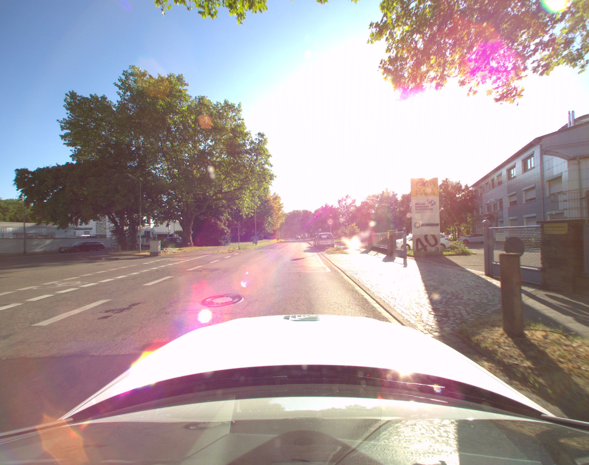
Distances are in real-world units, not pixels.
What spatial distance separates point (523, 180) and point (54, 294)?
125 feet

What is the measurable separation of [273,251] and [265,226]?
48925 millimetres

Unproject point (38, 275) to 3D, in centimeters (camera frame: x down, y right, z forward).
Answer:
(185, -1101, 932)

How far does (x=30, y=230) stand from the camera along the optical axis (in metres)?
29.8

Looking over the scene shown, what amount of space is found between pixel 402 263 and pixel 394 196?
43.0 m

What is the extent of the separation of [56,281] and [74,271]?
280 centimetres

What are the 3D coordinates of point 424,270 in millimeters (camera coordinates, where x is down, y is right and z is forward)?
(1403, 4523, 7921)

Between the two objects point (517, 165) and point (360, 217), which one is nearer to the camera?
point (517, 165)

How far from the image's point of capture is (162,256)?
18652mm

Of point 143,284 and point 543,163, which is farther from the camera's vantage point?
point 543,163

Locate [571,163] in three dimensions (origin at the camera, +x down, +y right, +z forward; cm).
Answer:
(-548, 2237, 1808)

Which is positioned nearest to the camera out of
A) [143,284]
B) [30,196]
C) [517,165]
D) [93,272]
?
[143,284]

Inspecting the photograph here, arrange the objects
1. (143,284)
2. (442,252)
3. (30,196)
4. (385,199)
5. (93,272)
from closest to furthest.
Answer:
(143,284), (93,272), (442,252), (30,196), (385,199)

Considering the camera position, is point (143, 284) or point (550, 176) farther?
point (550, 176)

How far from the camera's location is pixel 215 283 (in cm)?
701

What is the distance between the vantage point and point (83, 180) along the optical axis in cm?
1900

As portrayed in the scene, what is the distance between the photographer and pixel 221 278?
7.62 m

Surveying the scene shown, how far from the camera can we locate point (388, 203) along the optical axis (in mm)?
48625

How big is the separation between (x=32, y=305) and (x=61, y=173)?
68.8ft

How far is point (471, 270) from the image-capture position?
25.6ft

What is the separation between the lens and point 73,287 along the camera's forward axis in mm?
6904

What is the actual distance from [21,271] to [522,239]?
2000 cm

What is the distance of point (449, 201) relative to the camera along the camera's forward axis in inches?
1692
